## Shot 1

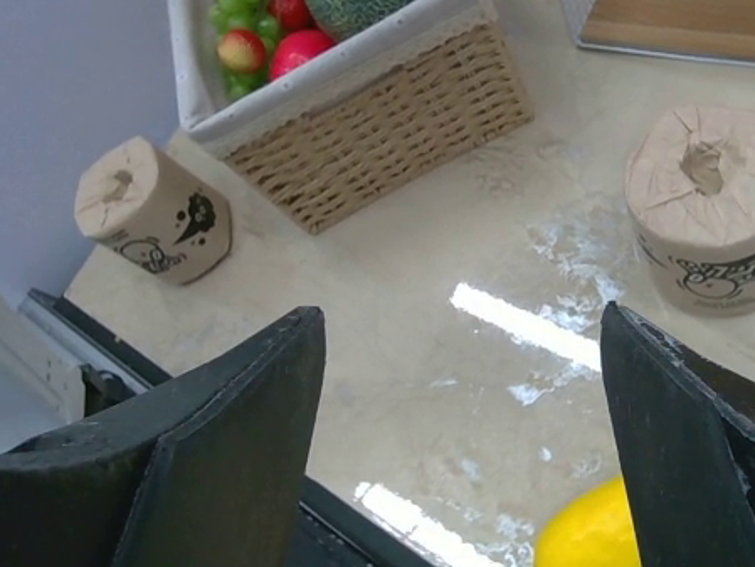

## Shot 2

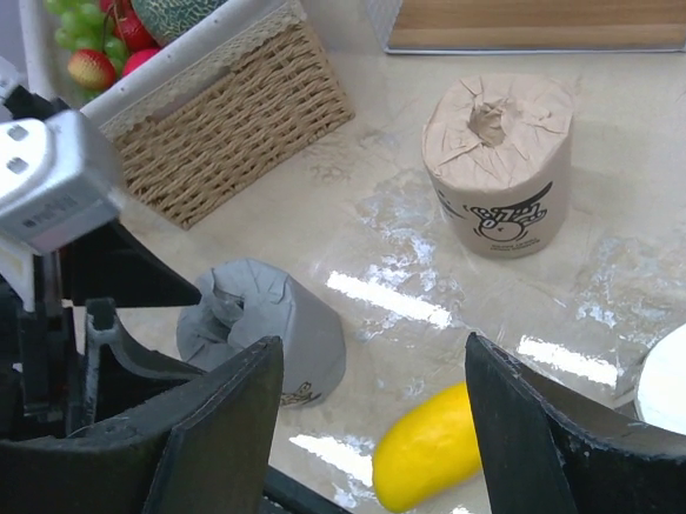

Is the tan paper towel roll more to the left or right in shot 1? Right.
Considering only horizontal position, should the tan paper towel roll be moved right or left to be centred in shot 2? Left.
